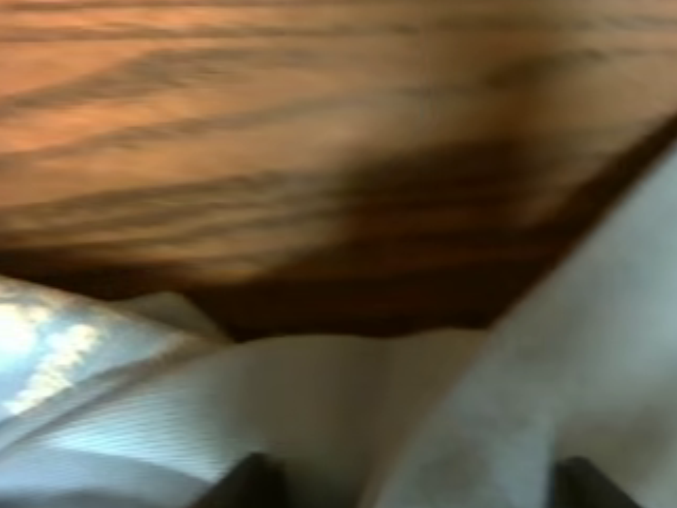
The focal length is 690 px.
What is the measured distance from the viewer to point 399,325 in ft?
0.461

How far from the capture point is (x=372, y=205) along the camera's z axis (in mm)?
134

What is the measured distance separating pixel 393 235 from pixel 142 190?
52mm

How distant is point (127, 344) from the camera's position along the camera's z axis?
4.93 inches

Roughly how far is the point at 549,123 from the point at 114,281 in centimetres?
9.5

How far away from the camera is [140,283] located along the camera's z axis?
0.150 meters

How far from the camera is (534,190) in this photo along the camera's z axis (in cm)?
12.7

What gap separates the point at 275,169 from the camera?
136mm

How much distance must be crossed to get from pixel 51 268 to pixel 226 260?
0.129ft

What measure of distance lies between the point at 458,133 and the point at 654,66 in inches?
1.45

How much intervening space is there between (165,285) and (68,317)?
2.5 centimetres

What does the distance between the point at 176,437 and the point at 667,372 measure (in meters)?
0.084

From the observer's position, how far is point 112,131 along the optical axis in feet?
0.463

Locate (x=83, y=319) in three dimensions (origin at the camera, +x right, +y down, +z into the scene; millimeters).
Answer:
(-45, 11, 127)

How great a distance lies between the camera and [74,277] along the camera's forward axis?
153 mm

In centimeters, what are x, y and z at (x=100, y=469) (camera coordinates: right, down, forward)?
(-3.9, 3.6, 11.9)

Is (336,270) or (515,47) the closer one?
(515,47)

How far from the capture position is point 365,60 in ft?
0.414

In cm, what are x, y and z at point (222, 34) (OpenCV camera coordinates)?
(-2.1, -4.1, 13.1)

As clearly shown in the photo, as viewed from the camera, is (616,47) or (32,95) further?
(32,95)
